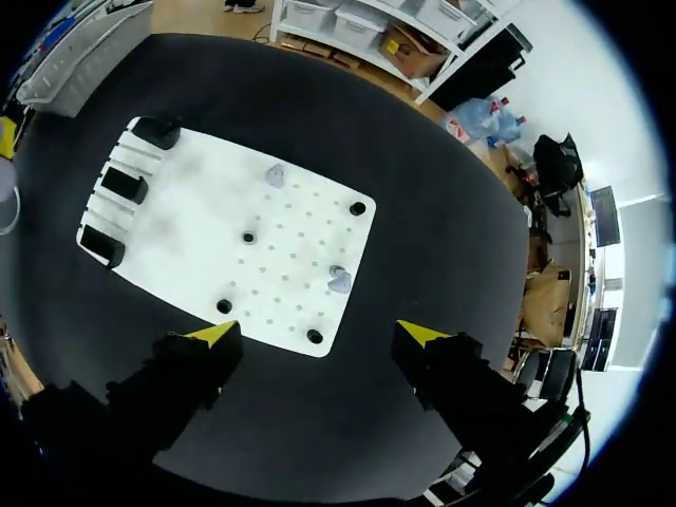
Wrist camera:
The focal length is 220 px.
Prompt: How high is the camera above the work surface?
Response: Approx. 196mm

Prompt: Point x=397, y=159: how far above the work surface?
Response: Approx. 0mm

